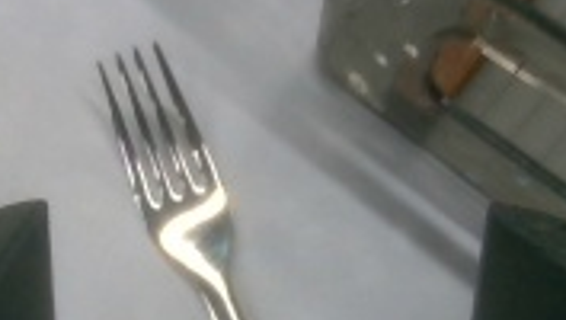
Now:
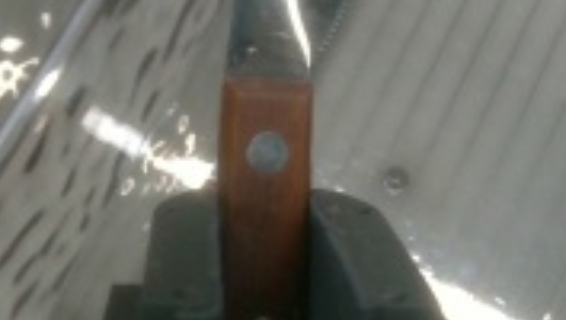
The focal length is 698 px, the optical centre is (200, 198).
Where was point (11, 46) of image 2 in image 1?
out of view
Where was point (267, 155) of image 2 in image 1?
moved
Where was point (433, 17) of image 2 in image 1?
out of view
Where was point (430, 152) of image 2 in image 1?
out of view
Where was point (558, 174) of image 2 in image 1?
out of view
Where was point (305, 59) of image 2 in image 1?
moved
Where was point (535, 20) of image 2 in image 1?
out of view
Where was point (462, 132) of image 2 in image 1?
out of view
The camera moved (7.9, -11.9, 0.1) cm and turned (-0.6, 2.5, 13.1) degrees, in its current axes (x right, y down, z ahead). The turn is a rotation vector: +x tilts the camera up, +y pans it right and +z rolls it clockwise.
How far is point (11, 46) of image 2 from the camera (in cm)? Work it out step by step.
In image 1: out of view, so can't triangulate
Depth by eye ≈ 20.8 cm
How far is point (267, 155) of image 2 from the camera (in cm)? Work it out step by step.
In image 1: it moved, so can't triangulate
Depth by eye ≈ 8.5 cm
